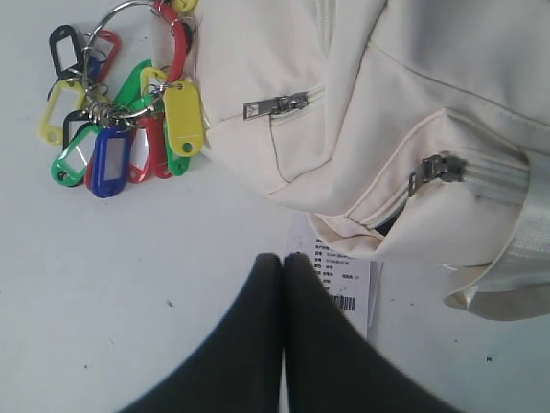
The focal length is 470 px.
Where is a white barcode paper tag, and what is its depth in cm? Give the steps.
Position in the image: (344, 275)
Edge pixels: (294, 218), (374, 307)
Span in the image = sqrt((374 - 294)^2 + (307 - 218)^2) = 120 px
Real span: about 7.9 cm
Depth = focal length * real span / span in the image = 470 * 7.9 / 120 = 30.9 cm
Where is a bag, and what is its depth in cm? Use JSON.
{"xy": [395, 95], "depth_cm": 18.1}
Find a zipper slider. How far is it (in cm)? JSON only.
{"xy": [275, 106], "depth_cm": 25.1}
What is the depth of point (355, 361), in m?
0.07
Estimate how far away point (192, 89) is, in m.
0.31
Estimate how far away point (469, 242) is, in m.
0.19
